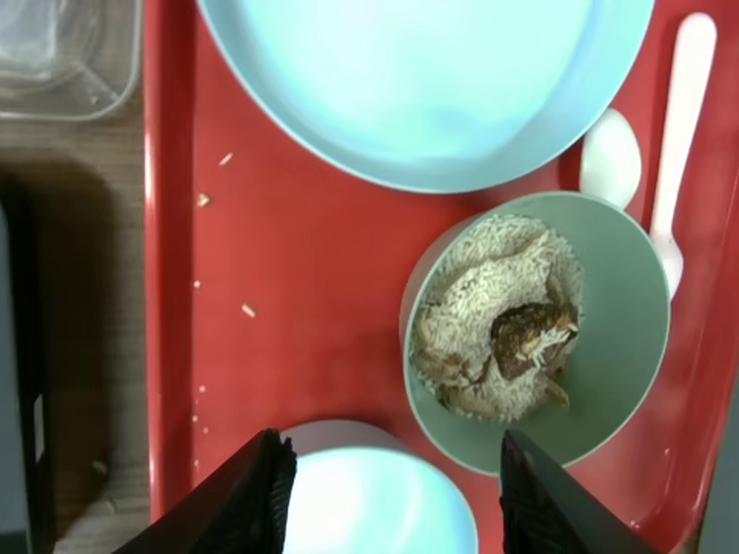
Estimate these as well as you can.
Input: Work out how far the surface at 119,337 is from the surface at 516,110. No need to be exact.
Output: Roughly 19 centimetres in a straight line.
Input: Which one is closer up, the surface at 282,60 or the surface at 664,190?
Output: the surface at 282,60
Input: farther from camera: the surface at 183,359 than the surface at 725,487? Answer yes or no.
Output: no
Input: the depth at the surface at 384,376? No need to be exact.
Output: It's roughly 23 centimetres from the lens.
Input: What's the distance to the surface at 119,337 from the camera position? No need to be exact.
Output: About 21 centimetres.
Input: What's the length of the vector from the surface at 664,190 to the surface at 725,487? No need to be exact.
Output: About 20 centimetres apart.
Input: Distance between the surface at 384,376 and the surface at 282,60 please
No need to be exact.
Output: Roughly 14 centimetres in a straight line.
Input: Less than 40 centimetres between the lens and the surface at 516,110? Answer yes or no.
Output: yes
